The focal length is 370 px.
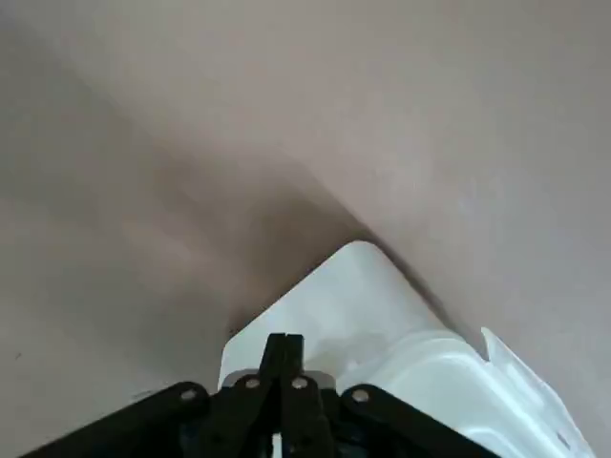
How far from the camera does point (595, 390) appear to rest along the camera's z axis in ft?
1.15

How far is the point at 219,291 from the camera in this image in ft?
0.79

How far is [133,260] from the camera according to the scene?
0.22m

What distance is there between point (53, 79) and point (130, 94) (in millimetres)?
35

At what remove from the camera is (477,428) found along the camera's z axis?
5.60 inches

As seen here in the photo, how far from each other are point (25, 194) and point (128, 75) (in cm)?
8.7

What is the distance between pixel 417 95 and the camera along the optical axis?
20.7 cm

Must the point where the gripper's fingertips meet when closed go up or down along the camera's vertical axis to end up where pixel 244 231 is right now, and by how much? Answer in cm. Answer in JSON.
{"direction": "up", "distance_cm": 5.2}

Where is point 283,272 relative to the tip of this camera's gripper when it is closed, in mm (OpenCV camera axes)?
(-7, -26, 87)

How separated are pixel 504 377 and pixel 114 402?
25.9cm

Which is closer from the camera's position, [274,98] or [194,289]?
[274,98]

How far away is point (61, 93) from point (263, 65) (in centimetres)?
10.0

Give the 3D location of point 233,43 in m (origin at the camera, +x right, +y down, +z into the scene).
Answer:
(-0.037, -0.095, 0.183)

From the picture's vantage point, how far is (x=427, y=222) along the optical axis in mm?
243

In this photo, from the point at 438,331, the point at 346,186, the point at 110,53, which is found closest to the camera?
the point at 438,331

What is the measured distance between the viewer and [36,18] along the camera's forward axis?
167mm

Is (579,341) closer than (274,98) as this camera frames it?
No

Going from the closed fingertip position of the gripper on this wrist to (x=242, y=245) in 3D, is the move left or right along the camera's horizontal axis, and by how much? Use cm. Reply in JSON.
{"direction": "left", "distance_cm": 3.2}

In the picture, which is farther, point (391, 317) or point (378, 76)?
point (378, 76)

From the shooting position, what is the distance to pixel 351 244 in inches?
9.29

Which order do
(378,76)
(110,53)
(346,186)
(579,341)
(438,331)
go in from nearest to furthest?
(438,331) < (110,53) < (378,76) < (346,186) < (579,341)

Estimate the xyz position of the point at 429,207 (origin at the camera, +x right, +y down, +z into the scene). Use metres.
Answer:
(0.078, -0.017, 0.238)

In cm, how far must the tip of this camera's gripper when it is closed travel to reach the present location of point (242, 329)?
10.3

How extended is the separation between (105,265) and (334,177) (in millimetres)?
148

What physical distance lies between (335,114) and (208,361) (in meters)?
0.19

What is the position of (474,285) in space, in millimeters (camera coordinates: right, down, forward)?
(124, 38, 272)

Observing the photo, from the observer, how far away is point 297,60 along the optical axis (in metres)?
0.19
